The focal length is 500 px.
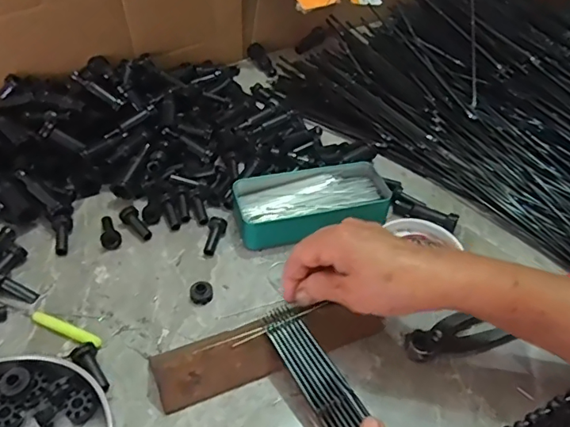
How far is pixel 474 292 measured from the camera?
0.338 meters

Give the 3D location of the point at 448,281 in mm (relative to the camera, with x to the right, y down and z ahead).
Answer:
(115, 48, 343)

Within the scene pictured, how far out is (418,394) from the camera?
38.1 cm

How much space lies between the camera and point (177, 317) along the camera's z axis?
42.5cm

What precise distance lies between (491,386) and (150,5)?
579 mm

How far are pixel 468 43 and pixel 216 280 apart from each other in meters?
0.482

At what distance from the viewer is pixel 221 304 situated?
17.25 inches

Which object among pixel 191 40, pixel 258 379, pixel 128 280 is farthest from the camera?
pixel 191 40

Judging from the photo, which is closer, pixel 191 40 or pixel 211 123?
pixel 211 123

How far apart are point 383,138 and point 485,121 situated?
13.0cm

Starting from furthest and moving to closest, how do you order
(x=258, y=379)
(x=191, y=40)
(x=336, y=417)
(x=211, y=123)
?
(x=191, y=40)
(x=211, y=123)
(x=258, y=379)
(x=336, y=417)

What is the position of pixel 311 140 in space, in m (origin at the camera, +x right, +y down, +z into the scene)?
(0.034, -0.088, 0.597)

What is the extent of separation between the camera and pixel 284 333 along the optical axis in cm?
38.3

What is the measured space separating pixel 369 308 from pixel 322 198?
17.6cm

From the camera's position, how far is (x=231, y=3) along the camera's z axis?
69.9cm

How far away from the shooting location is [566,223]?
510 mm

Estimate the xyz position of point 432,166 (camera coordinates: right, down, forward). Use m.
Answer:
(0.174, -0.055, 0.572)

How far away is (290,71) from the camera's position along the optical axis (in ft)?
2.338

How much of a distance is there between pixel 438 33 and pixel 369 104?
0.171m

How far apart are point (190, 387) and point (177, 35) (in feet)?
1.610

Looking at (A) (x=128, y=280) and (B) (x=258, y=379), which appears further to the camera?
(A) (x=128, y=280)

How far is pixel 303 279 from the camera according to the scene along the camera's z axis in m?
0.396

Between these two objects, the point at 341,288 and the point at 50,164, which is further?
the point at 50,164
